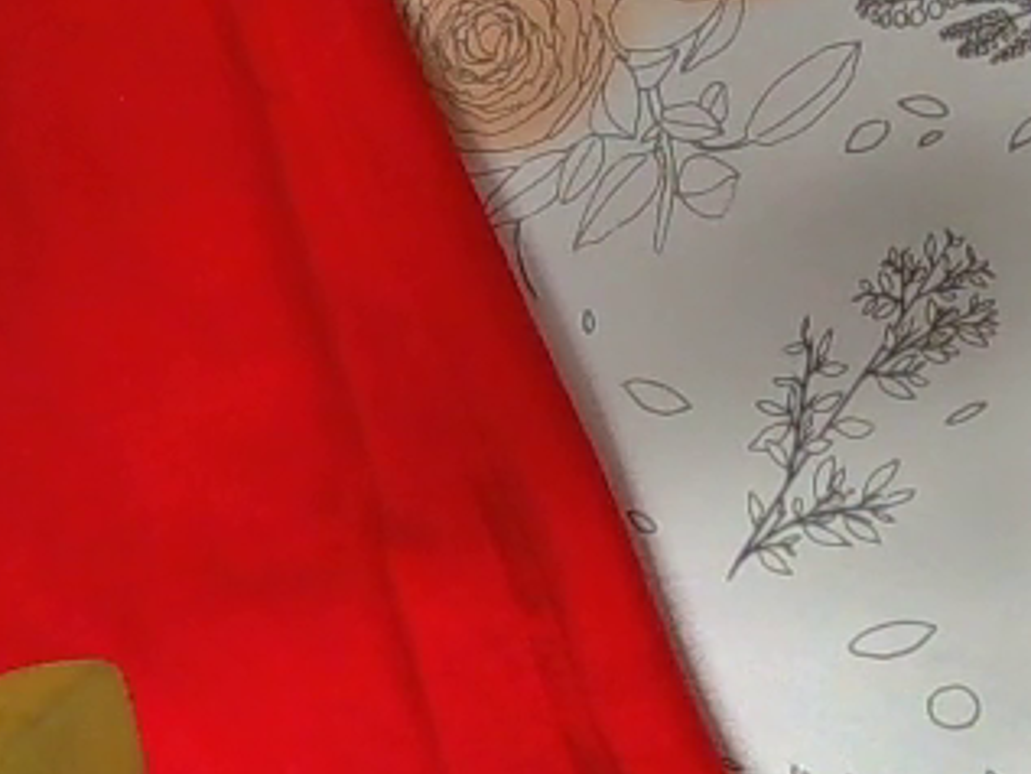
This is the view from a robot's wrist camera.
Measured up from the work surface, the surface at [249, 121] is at 0.0 centimeters.
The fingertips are 8.5 centimeters off the work surface.
